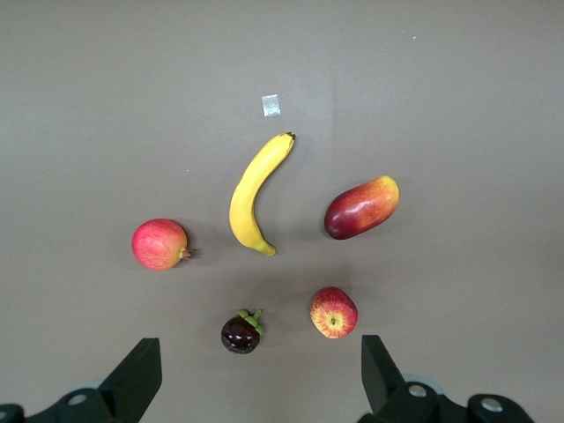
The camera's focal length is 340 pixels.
Prompt: On the horizontal interval spanning the centers of the round red-pink fruit at (159, 241) and the yellow banana, which end, left or right, is the yellow banana at?
Response: Right

Prompt: In image terms, which way, right or left, should the gripper shift to go from the yellow banana over to the round red-pink fruit at (159, 241)?
Response: Left

